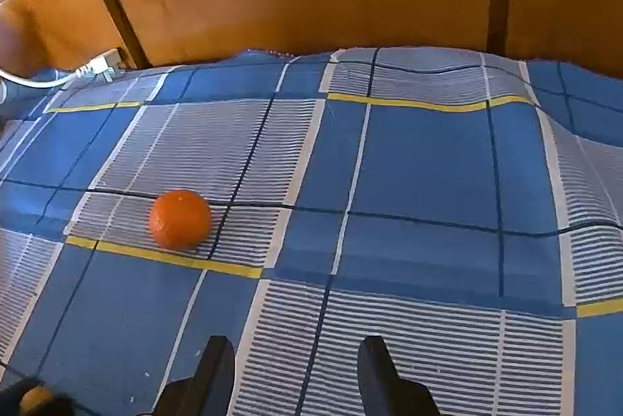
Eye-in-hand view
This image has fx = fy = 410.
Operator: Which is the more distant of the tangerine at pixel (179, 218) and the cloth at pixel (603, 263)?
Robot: tangerine
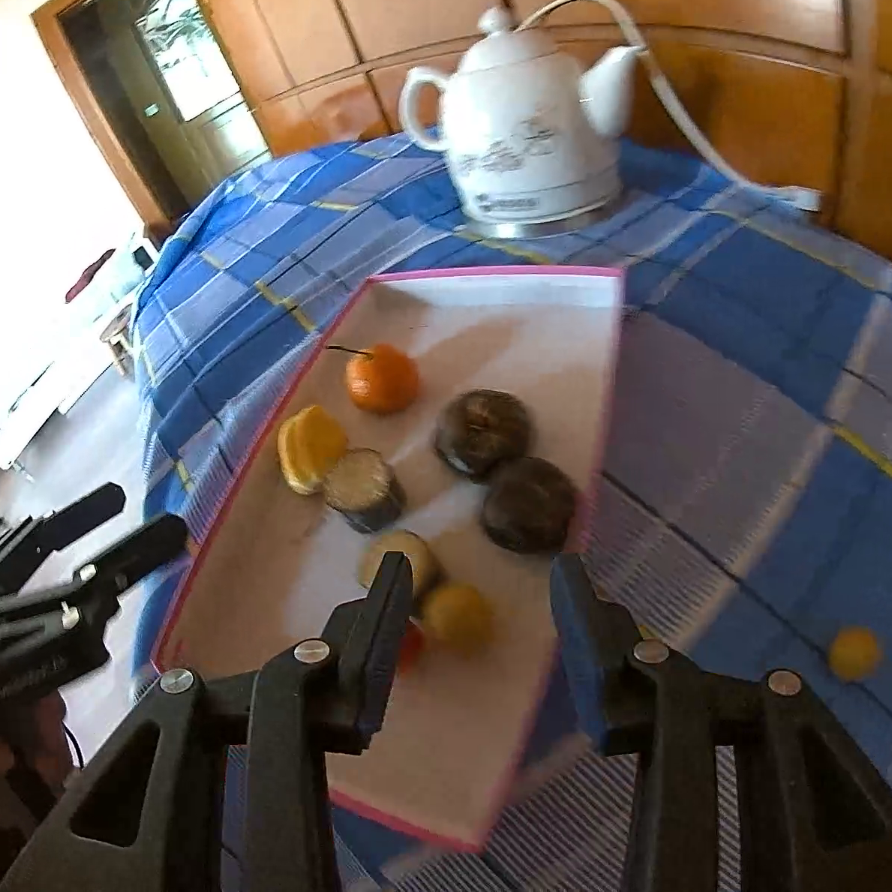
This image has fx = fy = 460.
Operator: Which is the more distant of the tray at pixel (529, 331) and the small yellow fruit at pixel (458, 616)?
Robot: tray
